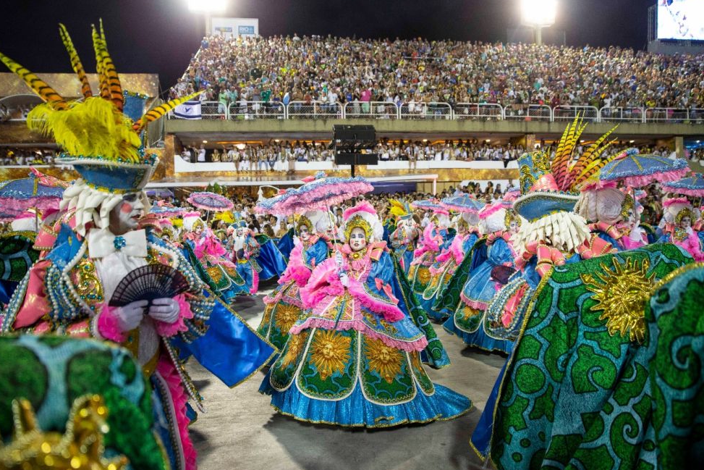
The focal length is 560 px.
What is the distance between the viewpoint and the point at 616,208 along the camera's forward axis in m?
4.37

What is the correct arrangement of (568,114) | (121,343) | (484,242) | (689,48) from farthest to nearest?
(689,48) → (568,114) → (484,242) → (121,343)

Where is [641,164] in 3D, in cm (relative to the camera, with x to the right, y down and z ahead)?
(270, -66, 518)

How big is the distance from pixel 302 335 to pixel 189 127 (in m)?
17.6

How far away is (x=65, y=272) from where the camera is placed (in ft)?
8.51

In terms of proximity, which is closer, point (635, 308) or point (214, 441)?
point (635, 308)

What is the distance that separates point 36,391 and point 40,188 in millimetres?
4737

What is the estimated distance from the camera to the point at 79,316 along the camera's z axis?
2642mm

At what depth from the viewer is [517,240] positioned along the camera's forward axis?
3.95m

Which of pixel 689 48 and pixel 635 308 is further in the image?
pixel 689 48

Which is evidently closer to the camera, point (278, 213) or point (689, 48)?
point (278, 213)

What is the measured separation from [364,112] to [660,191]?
1091 cm

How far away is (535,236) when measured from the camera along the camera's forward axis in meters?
3.72

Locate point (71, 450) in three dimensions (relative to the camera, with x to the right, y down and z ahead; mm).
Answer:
(-528, 405, 1050)

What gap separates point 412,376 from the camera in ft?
15.6

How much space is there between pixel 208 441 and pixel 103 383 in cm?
367

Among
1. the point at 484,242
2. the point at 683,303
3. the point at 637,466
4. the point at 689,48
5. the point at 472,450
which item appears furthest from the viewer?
the point at 689,48

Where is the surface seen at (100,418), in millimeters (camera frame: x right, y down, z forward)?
(-496, 361, 1097)

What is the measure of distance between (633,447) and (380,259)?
299 centimetres

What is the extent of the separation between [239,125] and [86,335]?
62.5 ft

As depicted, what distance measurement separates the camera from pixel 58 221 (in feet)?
9.26

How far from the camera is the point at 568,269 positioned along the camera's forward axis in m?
2.65

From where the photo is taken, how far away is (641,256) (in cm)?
254
